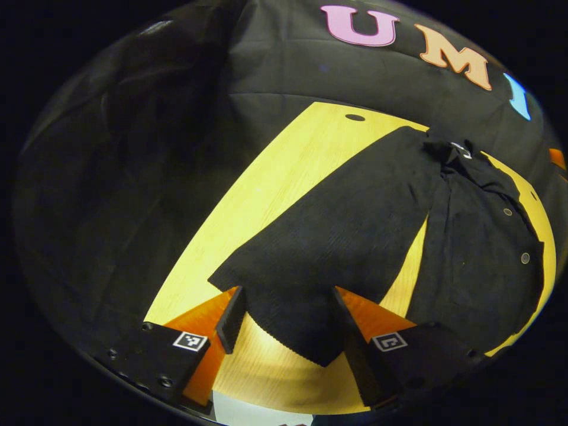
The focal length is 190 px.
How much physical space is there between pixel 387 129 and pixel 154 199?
644 millimetres

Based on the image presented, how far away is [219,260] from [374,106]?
783mm

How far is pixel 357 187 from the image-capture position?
21.4cm

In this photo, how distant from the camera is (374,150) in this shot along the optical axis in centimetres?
27.3

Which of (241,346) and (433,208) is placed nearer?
(241,346)

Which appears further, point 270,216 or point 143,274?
point 143,274

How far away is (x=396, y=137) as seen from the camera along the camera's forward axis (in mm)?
310

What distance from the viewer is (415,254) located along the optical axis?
0.497ft

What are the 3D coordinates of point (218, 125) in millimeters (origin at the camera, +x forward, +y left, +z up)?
(674, 276, 415)

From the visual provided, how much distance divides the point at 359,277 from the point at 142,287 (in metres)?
0.53

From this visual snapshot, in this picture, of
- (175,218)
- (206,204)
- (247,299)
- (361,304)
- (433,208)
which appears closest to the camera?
(361,304)

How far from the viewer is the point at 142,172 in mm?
369

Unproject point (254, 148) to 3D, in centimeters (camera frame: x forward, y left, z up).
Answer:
(88.9, 15.3, 37.2)

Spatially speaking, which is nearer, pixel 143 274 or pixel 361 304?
pixel 361 304

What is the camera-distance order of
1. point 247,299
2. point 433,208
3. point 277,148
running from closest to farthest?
point 247,299
point 433,208
point 277,148

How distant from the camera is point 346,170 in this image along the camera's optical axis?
0.24 metres

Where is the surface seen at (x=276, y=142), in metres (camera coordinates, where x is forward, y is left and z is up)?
(0.307, 0.014, 0.140)

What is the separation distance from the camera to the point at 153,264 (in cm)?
41.3

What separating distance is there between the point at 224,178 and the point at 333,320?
78.2cm

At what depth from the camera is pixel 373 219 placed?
18.1cm

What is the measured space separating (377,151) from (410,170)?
0.07m

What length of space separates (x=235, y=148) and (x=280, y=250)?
2.691 feet

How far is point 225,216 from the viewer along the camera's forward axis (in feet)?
0.66
